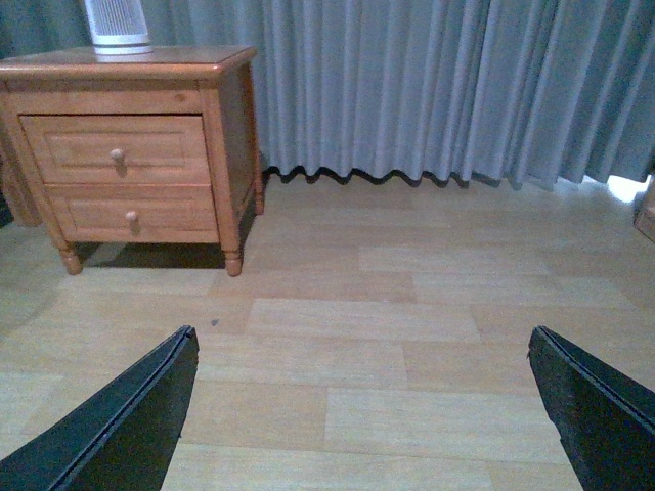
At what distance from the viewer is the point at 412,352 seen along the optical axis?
826 mm

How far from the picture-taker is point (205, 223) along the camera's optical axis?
2.758 feet

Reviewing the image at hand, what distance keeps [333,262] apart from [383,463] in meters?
0.564

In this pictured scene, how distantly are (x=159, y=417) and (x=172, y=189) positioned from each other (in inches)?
32.20

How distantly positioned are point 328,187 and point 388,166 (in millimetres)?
286

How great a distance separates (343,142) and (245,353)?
0.709 metres

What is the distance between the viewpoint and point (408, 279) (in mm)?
1039

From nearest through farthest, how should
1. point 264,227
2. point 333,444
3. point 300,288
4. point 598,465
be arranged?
point 598,465, point 333,444, point 300,288, point 264,227

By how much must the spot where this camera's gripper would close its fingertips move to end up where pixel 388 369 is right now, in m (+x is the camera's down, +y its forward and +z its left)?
(0.208, 0.684, -0.109)

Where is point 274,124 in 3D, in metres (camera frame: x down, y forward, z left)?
(-0.376, 1.214, 0.158)

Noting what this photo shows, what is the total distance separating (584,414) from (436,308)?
2.919 feet

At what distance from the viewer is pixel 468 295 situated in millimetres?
984

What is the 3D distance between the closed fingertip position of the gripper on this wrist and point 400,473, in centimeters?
60.1

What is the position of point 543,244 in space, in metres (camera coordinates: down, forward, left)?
(-0.016, 1.179, -0.629)

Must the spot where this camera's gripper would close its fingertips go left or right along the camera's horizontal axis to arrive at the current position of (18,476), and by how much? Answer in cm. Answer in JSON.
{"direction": "left", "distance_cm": 5.1}

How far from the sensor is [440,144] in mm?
1254

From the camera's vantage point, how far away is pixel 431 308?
94.3cm

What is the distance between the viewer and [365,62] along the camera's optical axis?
111.8cm

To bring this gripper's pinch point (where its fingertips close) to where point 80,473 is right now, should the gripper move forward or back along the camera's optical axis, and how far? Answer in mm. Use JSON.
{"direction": "back", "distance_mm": 40}

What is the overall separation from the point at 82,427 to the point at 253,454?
2.088ft

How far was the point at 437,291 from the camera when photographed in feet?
3.278

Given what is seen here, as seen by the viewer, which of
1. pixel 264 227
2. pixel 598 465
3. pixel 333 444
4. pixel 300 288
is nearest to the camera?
pixel 598 465

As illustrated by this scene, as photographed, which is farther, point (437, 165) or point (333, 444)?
point (437, 165)

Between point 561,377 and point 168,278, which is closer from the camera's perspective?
point 561,377

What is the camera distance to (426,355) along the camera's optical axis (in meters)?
0.818

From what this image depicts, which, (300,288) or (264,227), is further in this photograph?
(264,227)

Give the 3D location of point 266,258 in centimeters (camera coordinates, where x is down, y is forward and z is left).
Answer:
(2.2, 110.6, 16.6)
